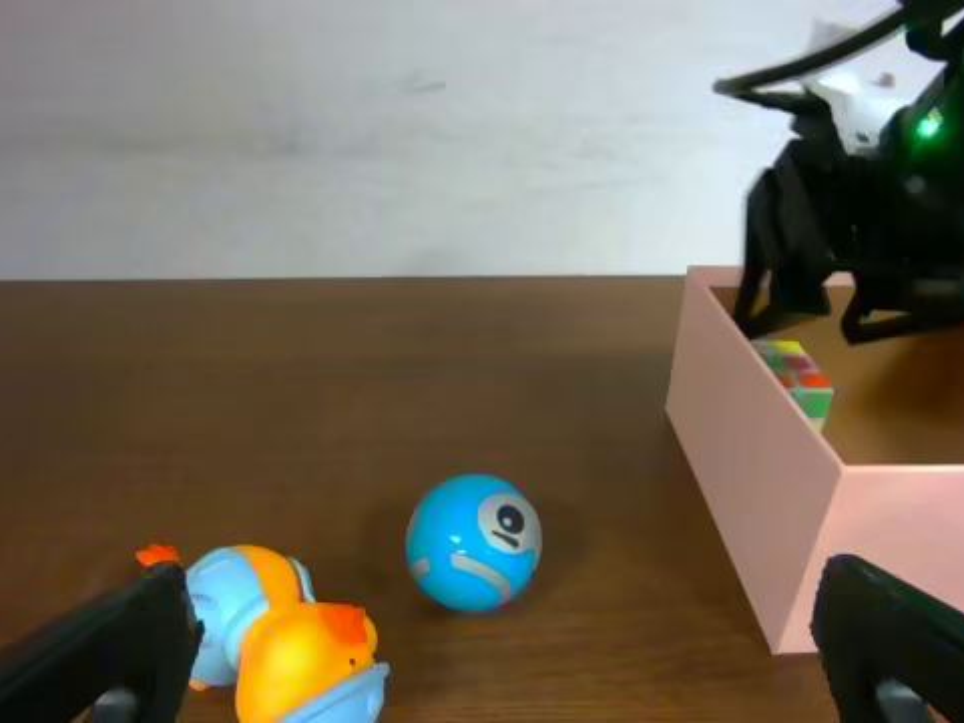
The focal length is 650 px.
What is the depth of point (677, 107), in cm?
55.2
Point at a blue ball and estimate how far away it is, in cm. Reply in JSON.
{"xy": [472, 529], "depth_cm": 26.1}
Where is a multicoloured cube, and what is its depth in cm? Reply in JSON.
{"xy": [798, 360], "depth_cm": 36.5}
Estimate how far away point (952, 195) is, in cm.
23.1
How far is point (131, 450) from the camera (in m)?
0.386
